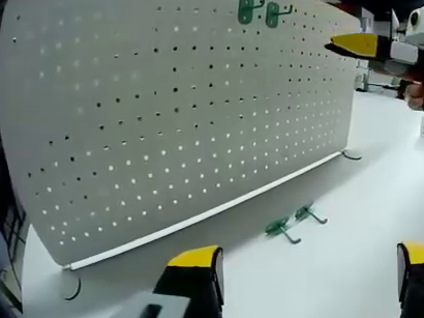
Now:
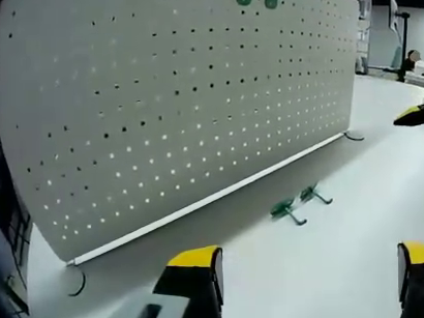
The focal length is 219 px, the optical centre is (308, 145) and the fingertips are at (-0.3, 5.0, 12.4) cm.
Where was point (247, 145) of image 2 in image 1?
[245, 163]
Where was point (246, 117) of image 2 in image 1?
[244, 135]
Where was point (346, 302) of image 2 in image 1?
out of view
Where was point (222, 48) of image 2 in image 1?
[223, 66]
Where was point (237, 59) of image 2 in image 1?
[237, 78]
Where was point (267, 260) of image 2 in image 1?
[261, 277]
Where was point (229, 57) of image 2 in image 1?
[229, 75]
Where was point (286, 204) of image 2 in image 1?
[281, 222]
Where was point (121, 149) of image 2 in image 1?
[121, 162]
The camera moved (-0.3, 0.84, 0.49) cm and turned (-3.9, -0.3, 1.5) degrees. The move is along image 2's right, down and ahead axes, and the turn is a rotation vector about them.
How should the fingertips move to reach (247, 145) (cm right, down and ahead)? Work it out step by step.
Same point in image 1: (245, 163)
Lens distortion: small
With the camera's turn undone = (245, 163) rotated by (3.9, 0.3, -1.5) degrees = (247, 150)
Parallax in y = 150 - 145 = 5 px, too small to triangulate
Depth by eye ≈ 35.3 cm
Right of the camera ≈ -10.1 cm
Down from the camera ≈ -0.1 cm
From the fingertips = (right, down, depth) - fingertips = (-10.1, -0.1, 35.3) - (-0.3, 5.0, 12.4) = (-9.8, -5.1, 22.9) cm
Between the fingers? no
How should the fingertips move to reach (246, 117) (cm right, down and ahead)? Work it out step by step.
Same point in image 1: (244, 135)
Lens distortion: small
With the camera's turn undone = (244, 135) rotated by (3.9, 0.3, -1.5) degrees = (244, 122)
Parallax in y = 122 - 117 = 5 px, too small to triangulate
Depth by eye ≈ 33.4 cm
Right of the camera ≈ -9.8 cm
Down from the camera ≈ -4.5 cm
From the fingertips = (right, down, depth) - fingertips = (-9.8, -4.5, 33.4) - (-0.3, 5.0, 12.4) = (-9.5, -9.5, 21.0) cm
Between the fingers? no
